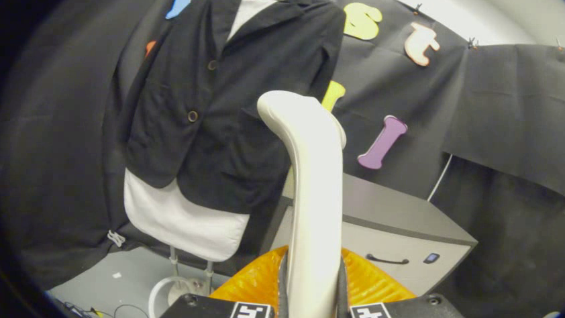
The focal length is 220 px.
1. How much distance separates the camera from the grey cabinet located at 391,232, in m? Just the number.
0.373
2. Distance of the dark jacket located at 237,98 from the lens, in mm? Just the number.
415
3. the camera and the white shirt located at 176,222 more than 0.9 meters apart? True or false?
False
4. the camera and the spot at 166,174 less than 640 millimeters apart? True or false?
True
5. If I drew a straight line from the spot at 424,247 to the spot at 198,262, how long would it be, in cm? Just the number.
125.8
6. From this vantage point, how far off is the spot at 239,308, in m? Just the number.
0.063
